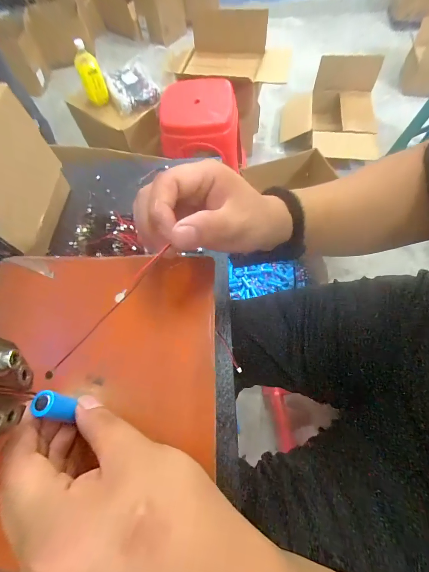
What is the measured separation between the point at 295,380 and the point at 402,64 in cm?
205.3

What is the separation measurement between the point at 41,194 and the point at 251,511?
0.676 meters

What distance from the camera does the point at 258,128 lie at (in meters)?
1.373

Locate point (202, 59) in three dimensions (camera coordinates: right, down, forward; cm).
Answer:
(-5.0, -96.6, 116.3)

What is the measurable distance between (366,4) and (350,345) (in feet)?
8.151

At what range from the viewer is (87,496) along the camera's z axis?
4.82 inches

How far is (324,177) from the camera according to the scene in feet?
3.871

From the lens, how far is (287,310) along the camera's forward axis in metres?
0.499

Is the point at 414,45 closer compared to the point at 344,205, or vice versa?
the point at 344,205

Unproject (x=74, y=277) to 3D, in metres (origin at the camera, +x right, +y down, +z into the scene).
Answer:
(-0.129, -0.008, 0.251)

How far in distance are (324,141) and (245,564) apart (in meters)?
1.625

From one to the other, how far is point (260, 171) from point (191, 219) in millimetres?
1013

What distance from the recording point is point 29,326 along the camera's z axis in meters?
0.240

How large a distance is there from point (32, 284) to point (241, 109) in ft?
4.185

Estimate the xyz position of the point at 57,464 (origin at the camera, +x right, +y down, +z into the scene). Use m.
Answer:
(-0.097, 0.110, 0.168)

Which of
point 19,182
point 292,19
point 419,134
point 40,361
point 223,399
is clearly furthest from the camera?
point 292,19

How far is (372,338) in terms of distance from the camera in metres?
0.445

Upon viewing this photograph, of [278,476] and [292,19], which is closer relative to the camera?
[278,476]

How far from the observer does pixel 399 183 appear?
0.301 m

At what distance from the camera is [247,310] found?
20.12 inches

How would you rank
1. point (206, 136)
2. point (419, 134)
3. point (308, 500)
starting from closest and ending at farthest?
point (308, 500) → point (206, 136) → point (419, 134)

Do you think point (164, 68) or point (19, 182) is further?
point (164, 68)

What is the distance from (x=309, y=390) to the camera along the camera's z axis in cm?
46.2
